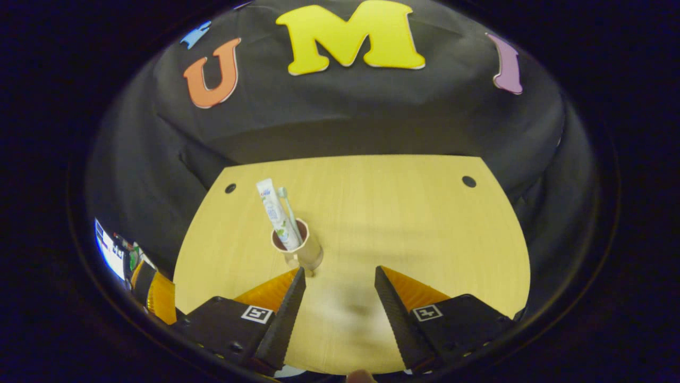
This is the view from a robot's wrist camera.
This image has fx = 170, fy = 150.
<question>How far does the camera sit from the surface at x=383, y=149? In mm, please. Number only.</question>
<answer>538</answer>
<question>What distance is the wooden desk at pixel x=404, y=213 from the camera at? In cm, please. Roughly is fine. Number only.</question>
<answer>43</answer>
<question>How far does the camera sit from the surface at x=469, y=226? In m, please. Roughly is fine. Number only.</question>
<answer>0.37</answer>
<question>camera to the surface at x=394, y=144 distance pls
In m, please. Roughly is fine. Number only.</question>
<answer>0.51</answer>
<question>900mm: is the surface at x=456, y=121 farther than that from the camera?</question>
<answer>No</answer>
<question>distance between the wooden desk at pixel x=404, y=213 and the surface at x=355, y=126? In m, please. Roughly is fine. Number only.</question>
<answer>0.31</answer>
